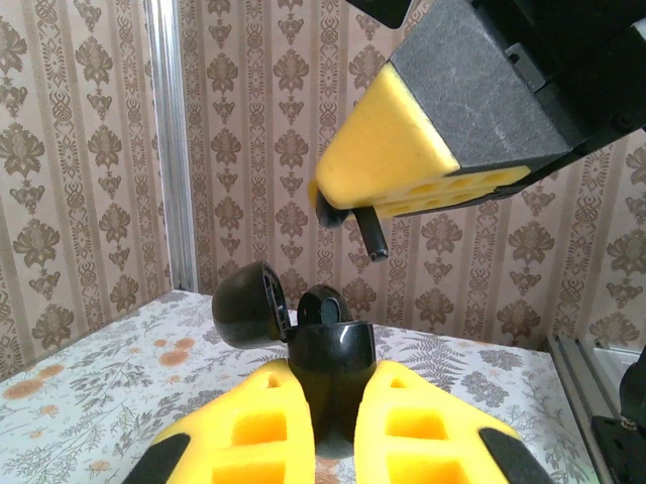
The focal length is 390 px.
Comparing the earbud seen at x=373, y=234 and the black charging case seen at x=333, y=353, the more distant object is the earbud.
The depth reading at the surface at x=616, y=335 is 62 cm.
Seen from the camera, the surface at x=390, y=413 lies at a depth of 7 cm.
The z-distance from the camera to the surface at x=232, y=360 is 57 cm.
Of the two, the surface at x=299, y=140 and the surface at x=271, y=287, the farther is the surface at x=299, y=140.
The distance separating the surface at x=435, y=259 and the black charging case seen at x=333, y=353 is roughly 64 cm.
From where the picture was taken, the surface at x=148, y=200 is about 78 cm away.
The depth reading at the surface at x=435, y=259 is 69 cm.
